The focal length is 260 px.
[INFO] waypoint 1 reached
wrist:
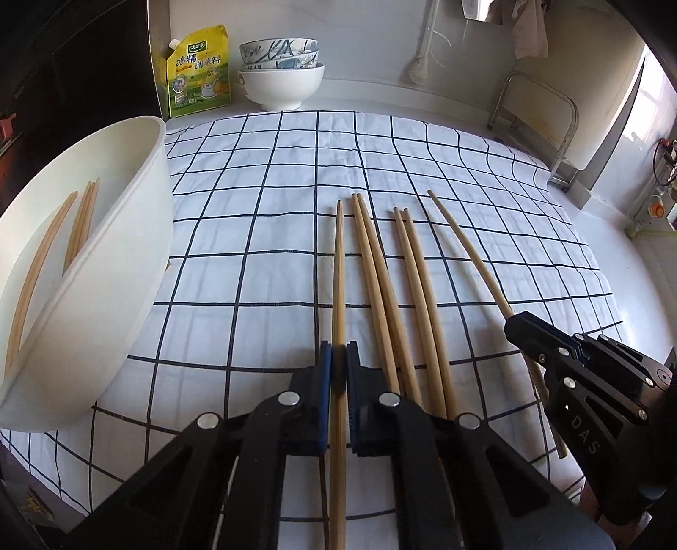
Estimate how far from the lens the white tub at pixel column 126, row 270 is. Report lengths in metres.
0.093 m
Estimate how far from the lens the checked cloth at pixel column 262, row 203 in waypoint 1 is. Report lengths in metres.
0.198 m
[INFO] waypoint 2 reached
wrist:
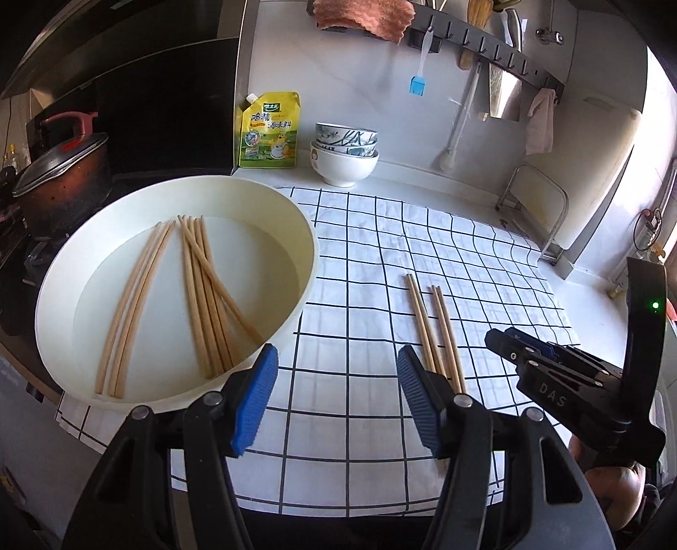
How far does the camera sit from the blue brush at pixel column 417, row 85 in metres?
0.370 m
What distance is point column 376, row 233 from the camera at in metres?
0.387 m
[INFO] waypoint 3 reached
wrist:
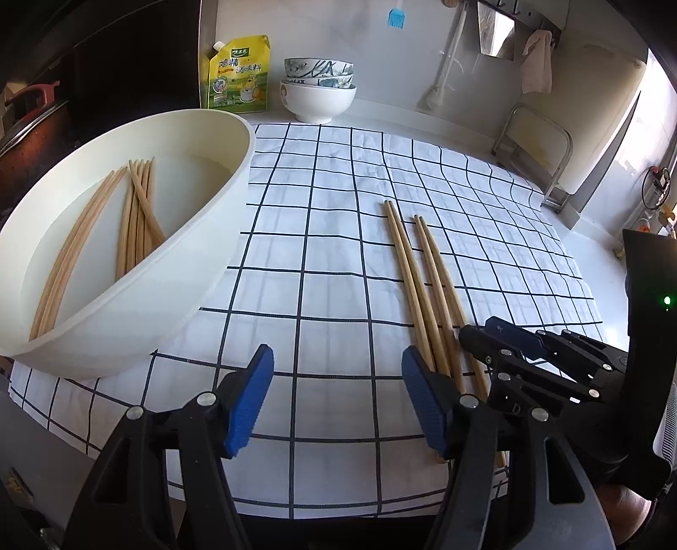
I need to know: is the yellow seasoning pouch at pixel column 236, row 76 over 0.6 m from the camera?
No
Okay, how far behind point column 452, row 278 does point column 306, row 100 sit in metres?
0.125 m
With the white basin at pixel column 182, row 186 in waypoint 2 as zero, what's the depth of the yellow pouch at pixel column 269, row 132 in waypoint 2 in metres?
0.199 m
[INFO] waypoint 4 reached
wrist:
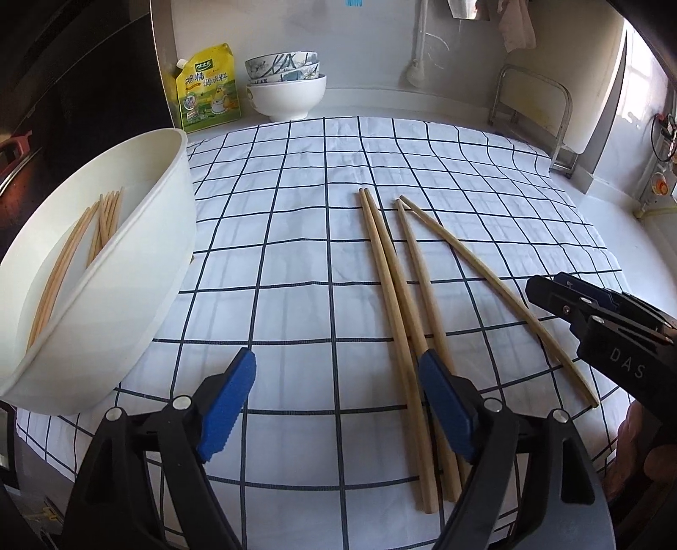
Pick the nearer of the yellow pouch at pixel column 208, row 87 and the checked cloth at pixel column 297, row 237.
The checked cloth
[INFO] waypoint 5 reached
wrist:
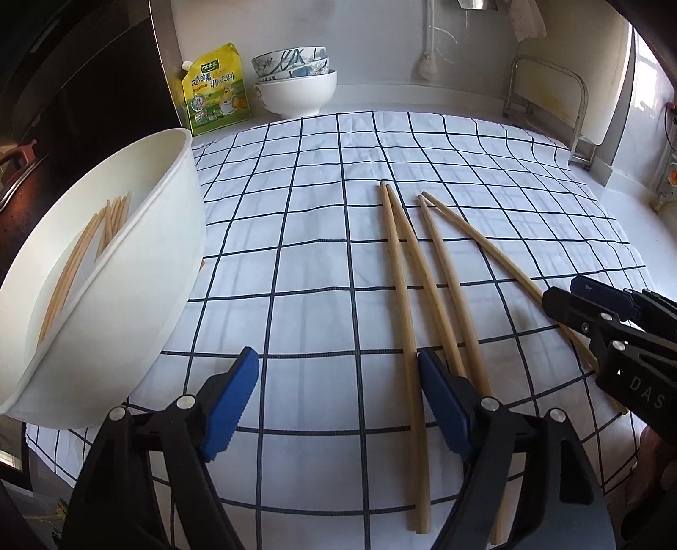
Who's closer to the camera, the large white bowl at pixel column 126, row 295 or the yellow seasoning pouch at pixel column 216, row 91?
The large white bowl
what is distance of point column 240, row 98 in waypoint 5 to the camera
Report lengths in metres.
0.369 m
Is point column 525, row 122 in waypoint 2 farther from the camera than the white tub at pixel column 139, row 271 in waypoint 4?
Yes
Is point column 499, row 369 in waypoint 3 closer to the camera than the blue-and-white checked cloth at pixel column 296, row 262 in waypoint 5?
Yes
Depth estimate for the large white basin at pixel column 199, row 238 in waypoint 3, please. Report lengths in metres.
0.108 m
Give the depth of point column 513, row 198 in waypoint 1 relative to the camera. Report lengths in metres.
0.253 m
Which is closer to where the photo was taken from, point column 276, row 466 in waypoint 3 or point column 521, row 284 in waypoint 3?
Point column 276, row 466 in waypoint 3
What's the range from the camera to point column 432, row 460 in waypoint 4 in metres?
0.099 m
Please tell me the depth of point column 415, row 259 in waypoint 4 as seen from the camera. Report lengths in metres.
0.177 m
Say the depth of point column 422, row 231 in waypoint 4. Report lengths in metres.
0.197 m
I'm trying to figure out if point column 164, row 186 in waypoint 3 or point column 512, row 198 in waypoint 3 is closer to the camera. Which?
Point column 164, row 186 in waypoint 3
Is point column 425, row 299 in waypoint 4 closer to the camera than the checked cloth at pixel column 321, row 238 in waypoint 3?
Yes
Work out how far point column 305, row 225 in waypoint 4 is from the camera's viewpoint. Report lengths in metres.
0.197 m
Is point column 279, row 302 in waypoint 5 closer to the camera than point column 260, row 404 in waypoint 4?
No
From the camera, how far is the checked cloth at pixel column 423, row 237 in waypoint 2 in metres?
0.406 m
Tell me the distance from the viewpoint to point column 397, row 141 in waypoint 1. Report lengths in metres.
0.285 m
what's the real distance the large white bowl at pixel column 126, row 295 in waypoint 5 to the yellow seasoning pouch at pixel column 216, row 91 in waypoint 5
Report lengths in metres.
0.478 m
